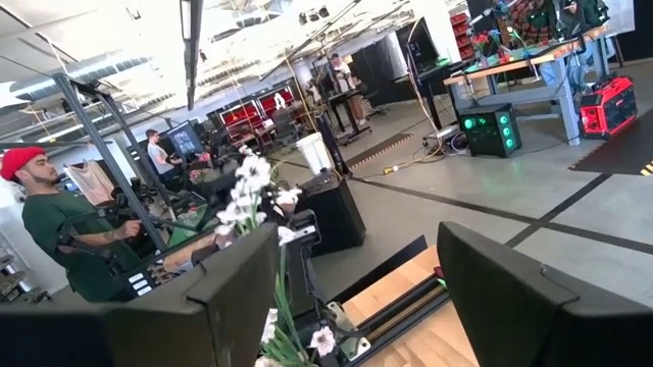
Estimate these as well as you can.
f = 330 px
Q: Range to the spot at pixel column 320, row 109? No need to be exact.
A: 555 centimeters
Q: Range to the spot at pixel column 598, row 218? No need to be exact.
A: 192 centimeters
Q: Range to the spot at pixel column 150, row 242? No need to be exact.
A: 195 centimeters
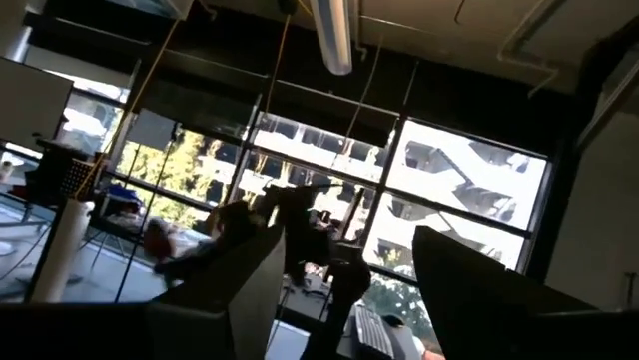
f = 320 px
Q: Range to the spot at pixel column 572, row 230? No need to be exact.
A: 284 centimeters
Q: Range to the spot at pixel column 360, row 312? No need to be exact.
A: 151 centimeters
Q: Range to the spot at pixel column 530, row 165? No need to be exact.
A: 331 centimeters
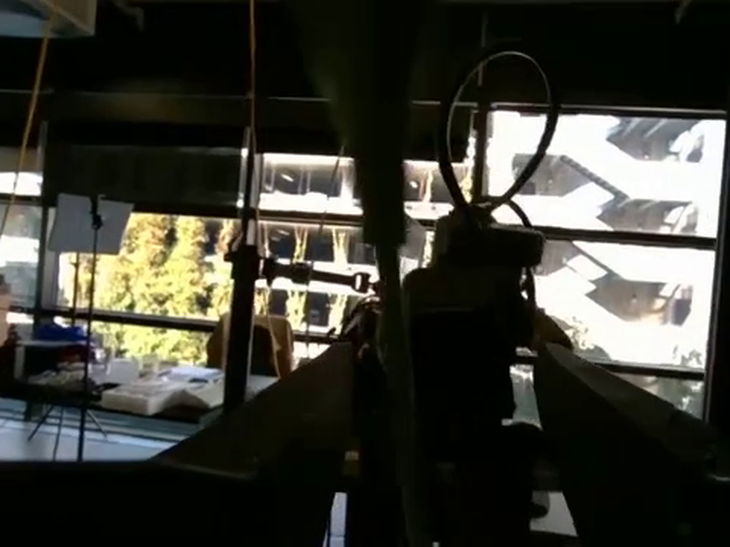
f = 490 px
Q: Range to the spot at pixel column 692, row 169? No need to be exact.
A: 295 centimeters
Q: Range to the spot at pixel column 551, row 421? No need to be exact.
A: 9 centimeters
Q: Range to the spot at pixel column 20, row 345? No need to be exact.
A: 219 centimeters
